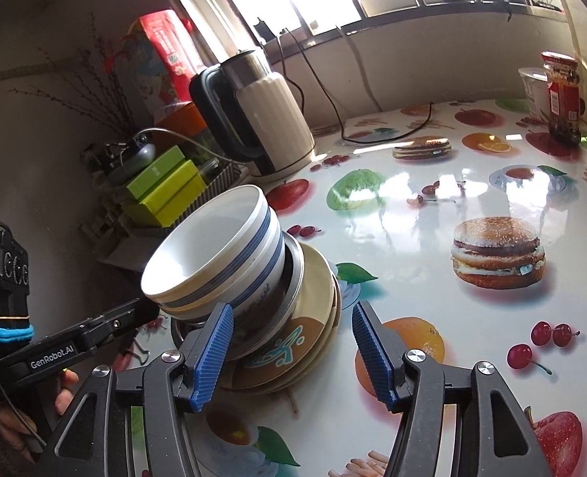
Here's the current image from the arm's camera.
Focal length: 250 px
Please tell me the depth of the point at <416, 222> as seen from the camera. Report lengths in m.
0.231m

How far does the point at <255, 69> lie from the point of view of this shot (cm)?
34.6cm

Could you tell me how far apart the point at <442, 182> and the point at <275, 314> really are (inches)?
9.4in

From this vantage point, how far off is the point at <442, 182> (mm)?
251mm

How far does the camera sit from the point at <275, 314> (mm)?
158mm

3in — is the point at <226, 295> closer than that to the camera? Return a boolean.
False

